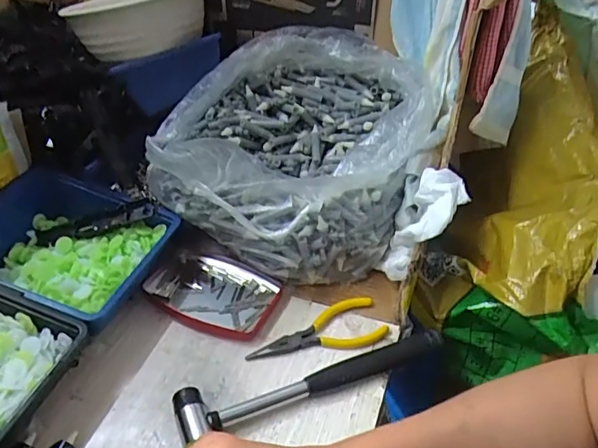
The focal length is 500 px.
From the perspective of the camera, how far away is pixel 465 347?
53.5 cm

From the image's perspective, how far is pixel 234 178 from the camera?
46.8cm

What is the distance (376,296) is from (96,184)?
305mm

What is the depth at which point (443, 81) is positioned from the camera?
1.683ft

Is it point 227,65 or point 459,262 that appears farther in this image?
point 227,65

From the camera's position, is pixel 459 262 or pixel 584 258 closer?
pixel 584 258

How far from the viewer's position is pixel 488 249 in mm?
511

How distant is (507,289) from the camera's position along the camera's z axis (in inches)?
17.70

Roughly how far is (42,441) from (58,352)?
6.4 cm

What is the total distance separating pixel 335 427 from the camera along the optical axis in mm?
394

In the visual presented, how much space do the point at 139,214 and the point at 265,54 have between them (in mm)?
238

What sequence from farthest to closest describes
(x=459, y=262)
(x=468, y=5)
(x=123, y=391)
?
(x=459, y=262), (x=468, y=5), (x=123, y=391)

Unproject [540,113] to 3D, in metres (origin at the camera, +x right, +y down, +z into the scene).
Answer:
(0.273, -0.125, 0.569)

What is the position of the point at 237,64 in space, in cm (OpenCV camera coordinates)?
(-7.0, -18.1, 57.2)

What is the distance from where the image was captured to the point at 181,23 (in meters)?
0.552

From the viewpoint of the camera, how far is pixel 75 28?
0.558 m

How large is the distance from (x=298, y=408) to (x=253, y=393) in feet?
0.131

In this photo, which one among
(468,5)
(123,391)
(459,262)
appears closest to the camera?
(123,391)

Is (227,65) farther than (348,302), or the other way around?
(227,65)

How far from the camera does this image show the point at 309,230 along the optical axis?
0.470m

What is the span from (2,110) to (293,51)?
318mm

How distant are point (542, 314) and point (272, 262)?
24.4 cm

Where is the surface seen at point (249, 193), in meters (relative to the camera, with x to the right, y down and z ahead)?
(-0.046, -0.028, 0.470)
